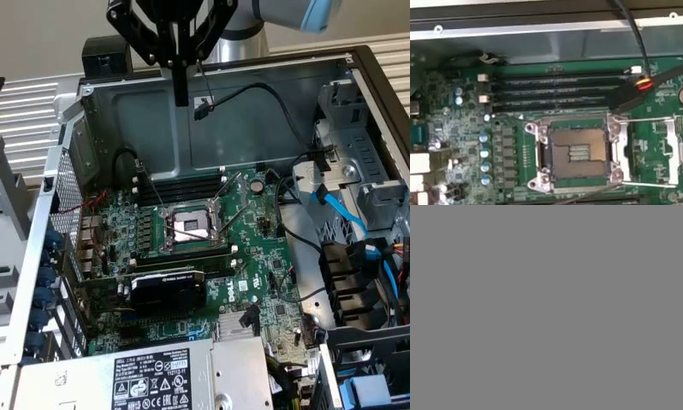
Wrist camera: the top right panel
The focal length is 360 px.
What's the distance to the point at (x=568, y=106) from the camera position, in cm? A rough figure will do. Roughly 36 cm.
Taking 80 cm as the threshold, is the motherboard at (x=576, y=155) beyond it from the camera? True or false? False.
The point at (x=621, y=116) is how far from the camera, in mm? Roughly 353 mm.
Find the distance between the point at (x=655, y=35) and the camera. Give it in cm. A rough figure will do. Around 24 cm.
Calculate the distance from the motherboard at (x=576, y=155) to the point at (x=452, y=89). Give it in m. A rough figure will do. That's roughly 0.14 m.
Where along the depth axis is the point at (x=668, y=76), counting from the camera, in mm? 223 mm.
